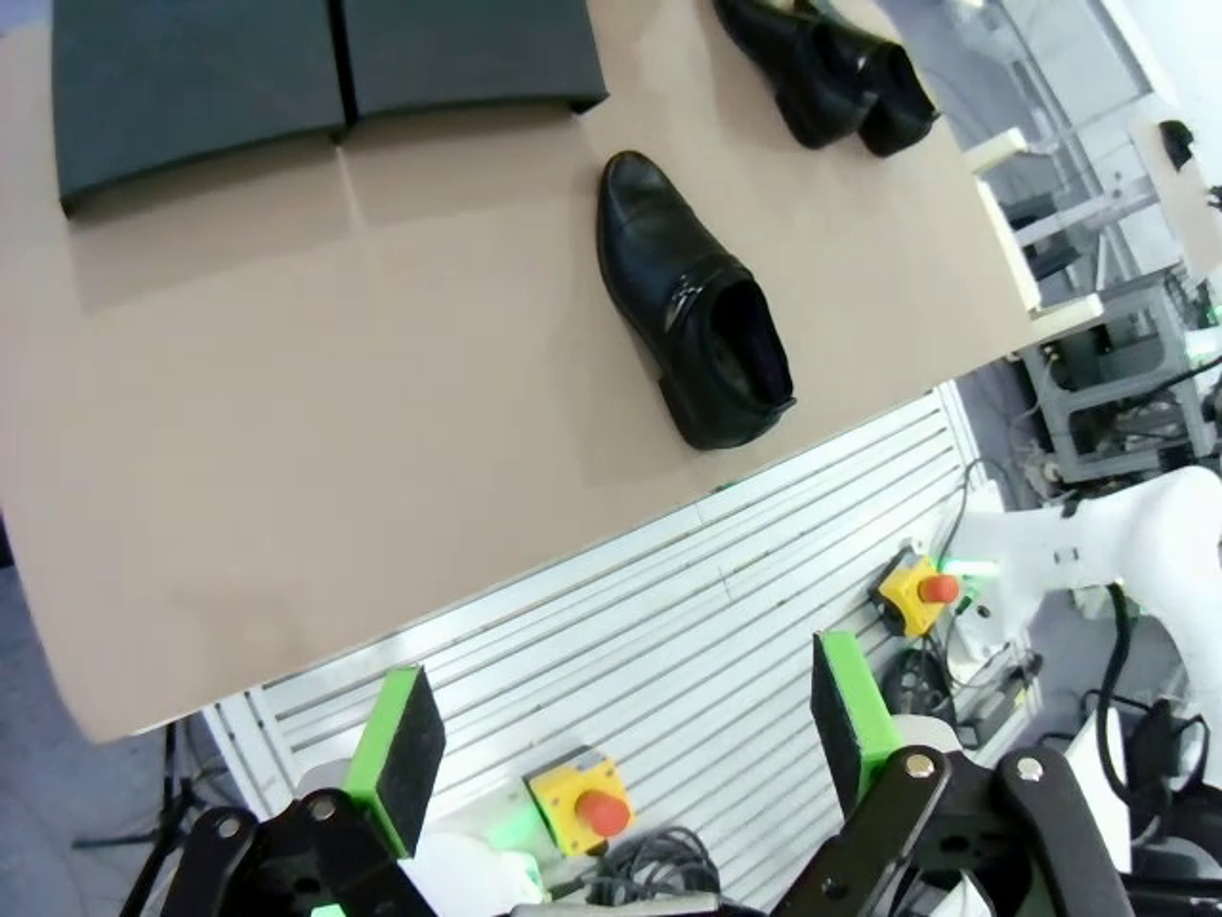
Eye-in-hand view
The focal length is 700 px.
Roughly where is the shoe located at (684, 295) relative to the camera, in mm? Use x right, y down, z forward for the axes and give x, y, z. (52, -130, 511)
